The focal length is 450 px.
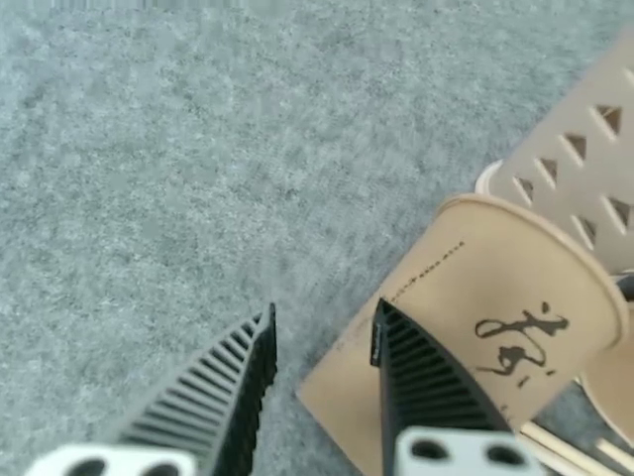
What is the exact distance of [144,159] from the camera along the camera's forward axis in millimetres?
190

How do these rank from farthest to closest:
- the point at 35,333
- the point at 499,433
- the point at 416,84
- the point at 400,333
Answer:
the point at 416,84 > the point at 35,333 > the point at 400,333 > the point at 499,433

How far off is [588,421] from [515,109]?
0.155 m

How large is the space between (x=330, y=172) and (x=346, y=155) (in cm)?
1.3

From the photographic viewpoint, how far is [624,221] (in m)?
0.152

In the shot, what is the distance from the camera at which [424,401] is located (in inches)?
3.53

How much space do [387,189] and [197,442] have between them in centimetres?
15.2

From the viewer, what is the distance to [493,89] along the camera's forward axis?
24.4 cm

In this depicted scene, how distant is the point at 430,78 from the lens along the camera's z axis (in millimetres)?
238

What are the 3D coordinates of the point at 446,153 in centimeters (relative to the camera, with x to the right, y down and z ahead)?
(6.9, -3.9, 22.3)

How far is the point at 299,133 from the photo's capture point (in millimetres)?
211

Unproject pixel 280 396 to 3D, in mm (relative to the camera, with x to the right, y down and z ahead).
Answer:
(-9, 59, 163)

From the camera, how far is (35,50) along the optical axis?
0.641 ft

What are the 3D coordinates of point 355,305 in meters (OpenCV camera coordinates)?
(0.019, 0.029, 0.181)

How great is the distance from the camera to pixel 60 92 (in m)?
0.192

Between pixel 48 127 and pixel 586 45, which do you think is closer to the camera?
pixel 48 127

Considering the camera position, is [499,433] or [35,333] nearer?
[499,433]

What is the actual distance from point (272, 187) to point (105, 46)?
0.100 meters

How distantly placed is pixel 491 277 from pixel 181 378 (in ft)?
0.286

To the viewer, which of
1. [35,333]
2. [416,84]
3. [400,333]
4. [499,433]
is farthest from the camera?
[416,84]

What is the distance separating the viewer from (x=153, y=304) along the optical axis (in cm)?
16.7

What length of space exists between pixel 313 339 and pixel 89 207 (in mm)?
101
